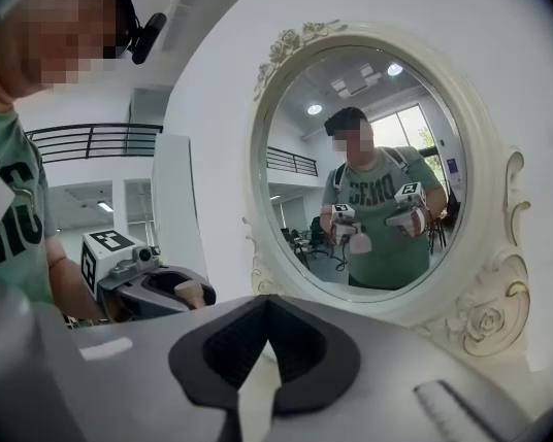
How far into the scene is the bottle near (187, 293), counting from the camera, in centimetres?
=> around 14.1 centimetres
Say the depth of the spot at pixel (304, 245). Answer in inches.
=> around 15.2 inches
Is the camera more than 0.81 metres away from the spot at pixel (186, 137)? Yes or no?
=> yes
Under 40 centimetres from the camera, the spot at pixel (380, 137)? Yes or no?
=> yes
